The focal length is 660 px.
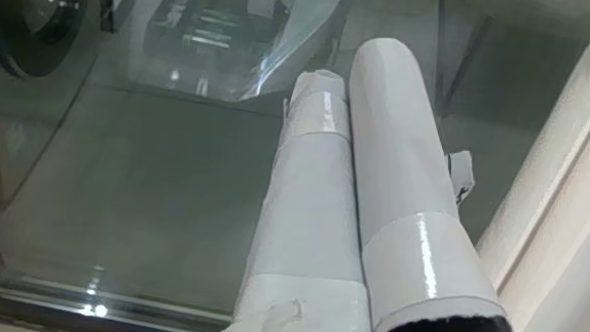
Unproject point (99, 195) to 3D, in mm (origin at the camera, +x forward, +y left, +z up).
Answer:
(997, 291, -44)

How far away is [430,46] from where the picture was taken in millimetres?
689

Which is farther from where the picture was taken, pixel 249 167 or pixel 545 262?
pixel 249 167

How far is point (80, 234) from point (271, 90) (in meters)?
0.493

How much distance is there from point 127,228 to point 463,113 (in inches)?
22.30

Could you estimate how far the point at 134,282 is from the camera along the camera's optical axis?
3.857ft

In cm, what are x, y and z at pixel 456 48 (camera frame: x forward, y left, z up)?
(68.2, -16.7, 12.1)

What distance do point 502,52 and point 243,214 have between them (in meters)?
0.453

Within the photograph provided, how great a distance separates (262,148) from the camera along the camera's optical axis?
0.859 meters

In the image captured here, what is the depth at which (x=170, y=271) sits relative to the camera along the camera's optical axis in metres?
1.132

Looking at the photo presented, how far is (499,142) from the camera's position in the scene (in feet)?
2.522

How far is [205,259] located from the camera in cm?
108.3

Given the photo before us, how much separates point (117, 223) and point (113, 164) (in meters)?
0.145

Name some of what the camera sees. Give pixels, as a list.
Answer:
- door glass (126, 189)

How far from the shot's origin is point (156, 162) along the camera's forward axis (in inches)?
36.13

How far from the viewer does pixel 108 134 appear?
2.913 ft
